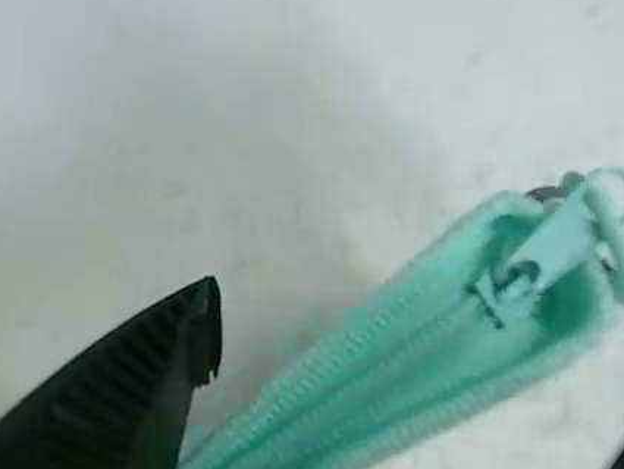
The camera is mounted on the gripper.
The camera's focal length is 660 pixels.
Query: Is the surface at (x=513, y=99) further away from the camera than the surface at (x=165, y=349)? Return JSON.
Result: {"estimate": true}
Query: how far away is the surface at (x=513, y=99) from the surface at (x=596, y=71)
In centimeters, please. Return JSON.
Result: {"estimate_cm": 3.8}
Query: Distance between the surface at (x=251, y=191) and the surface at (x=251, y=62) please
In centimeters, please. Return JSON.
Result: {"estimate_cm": 7.0}
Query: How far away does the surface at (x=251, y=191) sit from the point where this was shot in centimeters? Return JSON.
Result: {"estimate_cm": 33.3}
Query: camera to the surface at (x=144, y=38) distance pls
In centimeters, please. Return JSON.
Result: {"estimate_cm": 35.6}
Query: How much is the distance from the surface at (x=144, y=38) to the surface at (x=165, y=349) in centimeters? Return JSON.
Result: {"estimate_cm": 28.6}
